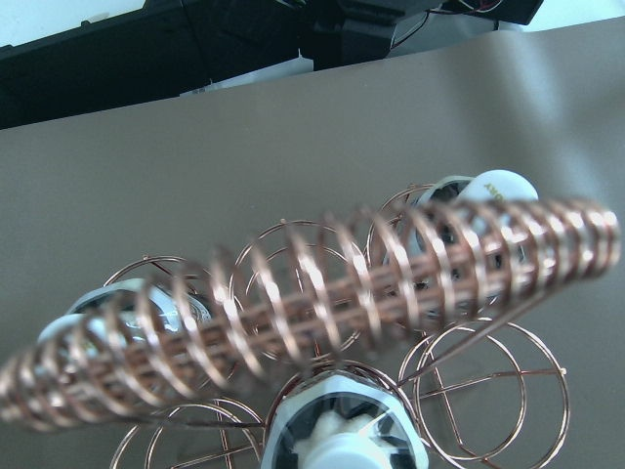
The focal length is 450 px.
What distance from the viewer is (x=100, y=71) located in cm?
45.5

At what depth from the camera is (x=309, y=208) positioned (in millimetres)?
407

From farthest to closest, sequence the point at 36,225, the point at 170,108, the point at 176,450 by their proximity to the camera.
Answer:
the point at 170,108 → the point at 36,225 → the point at 176,450

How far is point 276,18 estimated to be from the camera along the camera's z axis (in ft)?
1.558

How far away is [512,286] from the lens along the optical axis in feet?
0.404

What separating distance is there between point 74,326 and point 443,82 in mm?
408

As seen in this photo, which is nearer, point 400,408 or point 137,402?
point 137,402

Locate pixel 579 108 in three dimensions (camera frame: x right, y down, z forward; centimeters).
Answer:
(25.4, -12.2, 43.2)

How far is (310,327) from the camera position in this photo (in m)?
0.113

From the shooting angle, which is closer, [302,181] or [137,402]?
[137,402]

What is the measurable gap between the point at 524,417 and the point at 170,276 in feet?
1.013

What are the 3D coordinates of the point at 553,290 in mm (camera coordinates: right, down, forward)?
(70, 16, 132)

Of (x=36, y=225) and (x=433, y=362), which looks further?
(x=36, y=225)

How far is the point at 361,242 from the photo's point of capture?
39.8cm

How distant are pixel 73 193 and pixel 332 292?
0.376 meters

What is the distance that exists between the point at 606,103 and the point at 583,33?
0.264 ft

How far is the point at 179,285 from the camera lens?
132mm

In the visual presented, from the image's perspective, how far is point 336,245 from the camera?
399 mm

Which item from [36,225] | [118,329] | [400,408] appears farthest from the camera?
[36,225]

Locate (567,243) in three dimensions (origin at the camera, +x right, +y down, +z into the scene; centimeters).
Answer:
(7.0, 0.2, 12.4)

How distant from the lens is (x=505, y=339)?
37.2cm

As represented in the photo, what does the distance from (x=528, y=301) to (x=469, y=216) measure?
0.031 m

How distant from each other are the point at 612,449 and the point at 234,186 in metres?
0.375
